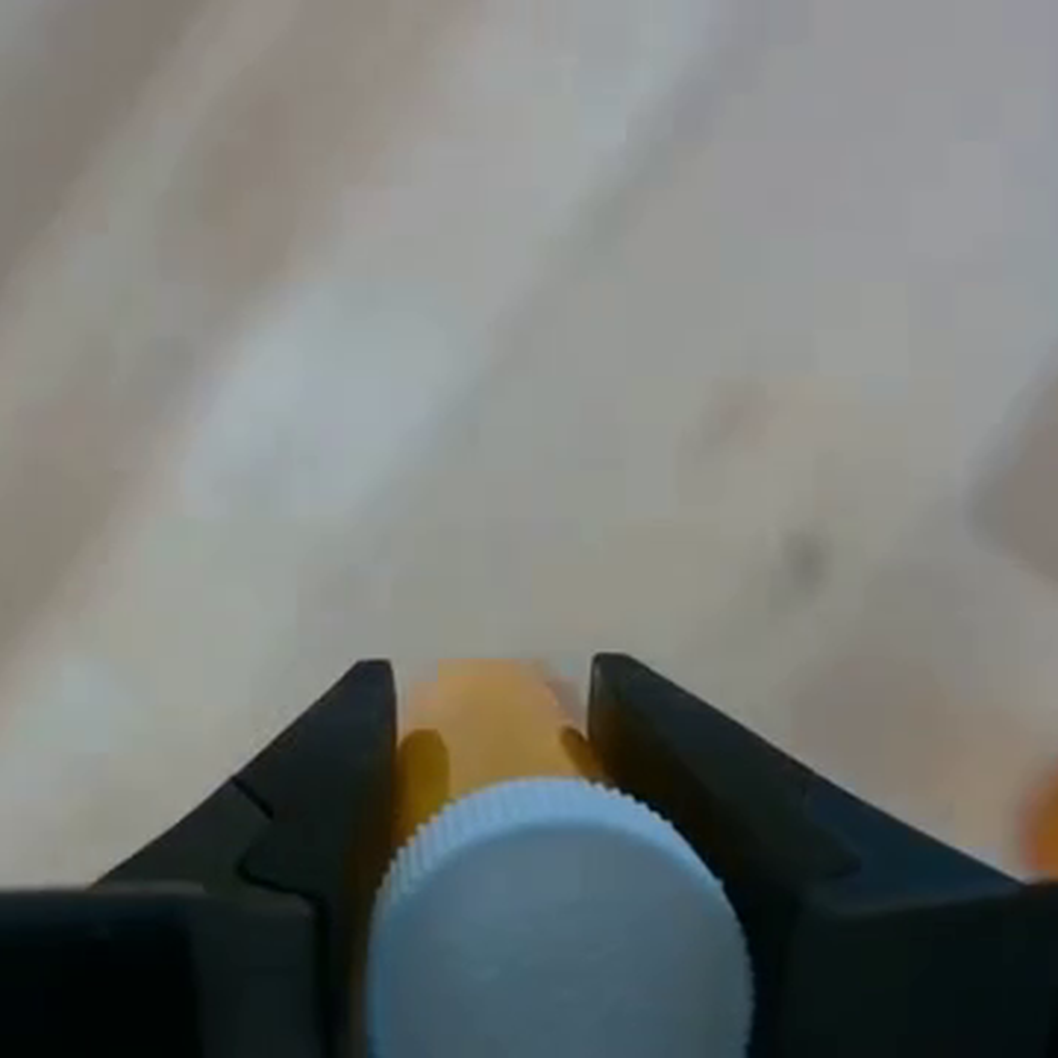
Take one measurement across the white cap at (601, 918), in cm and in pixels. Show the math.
Physical span ≈ 2.5 cm
Edges: (371, 918), (736, 918)
Span in the image = 736 - 371 = 365 px
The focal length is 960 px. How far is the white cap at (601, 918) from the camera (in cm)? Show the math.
Depth = focal length · physical span / span in the image = 960 · 2.5 / 365 = 6.6 cm
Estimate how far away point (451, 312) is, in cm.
19.7
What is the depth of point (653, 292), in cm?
19.3
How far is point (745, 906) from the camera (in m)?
0.065
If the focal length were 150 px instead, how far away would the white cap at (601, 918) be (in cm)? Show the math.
Depth = focal length · physical span / span in the image = 150 · 2.5 / 365 = 1.0 cm
